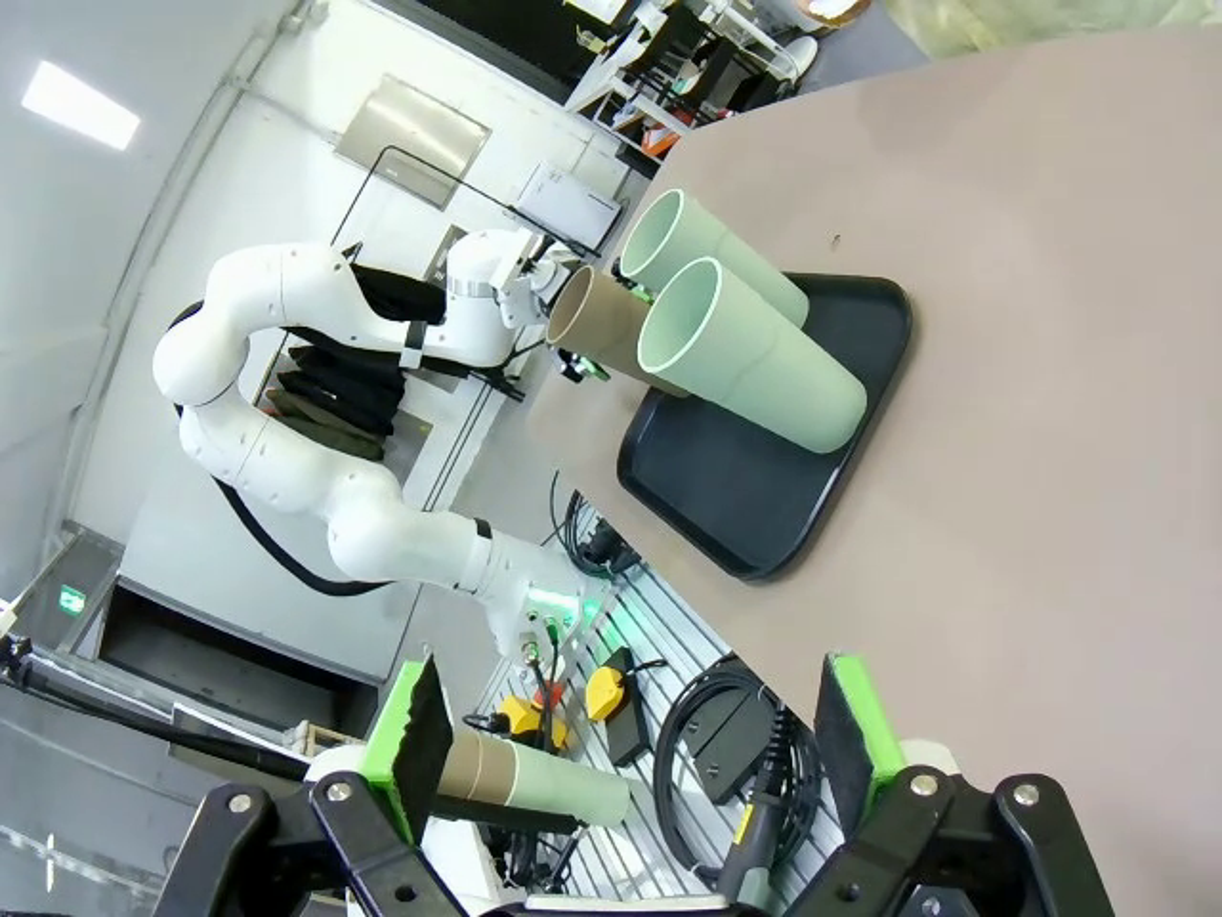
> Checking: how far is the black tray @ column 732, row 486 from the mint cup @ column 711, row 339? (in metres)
0.208
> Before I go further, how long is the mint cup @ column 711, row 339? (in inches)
6.7
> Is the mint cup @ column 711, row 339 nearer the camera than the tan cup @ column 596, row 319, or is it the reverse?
mint cup
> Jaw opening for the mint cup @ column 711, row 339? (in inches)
2.9
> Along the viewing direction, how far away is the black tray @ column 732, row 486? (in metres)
0.598
